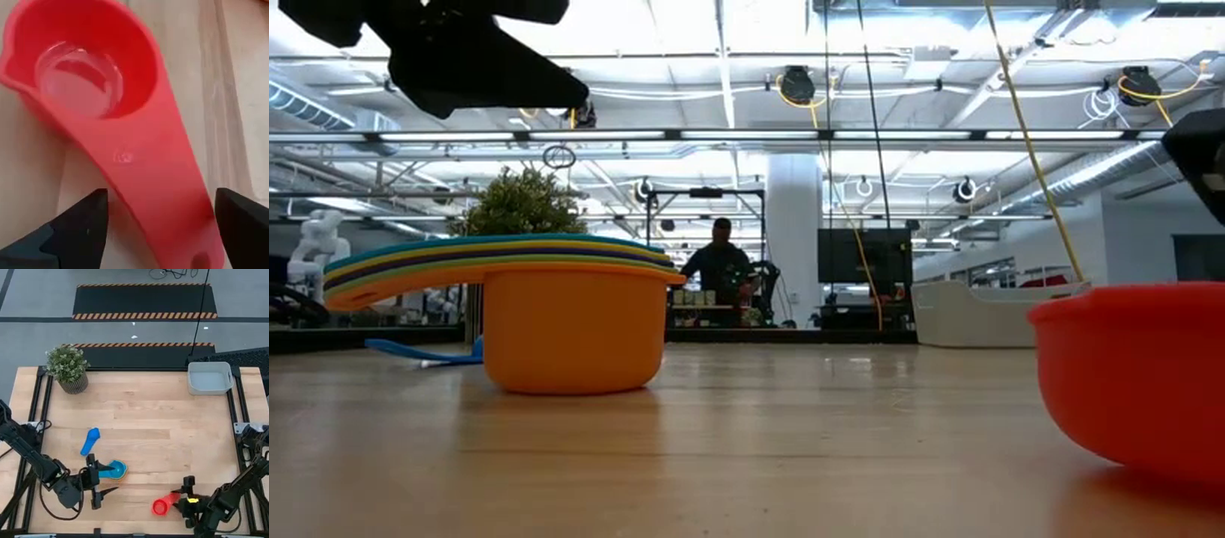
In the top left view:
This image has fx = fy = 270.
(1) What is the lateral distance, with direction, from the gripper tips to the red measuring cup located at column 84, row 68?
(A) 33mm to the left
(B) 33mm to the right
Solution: A
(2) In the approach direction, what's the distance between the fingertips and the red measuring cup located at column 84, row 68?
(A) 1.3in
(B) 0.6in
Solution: A
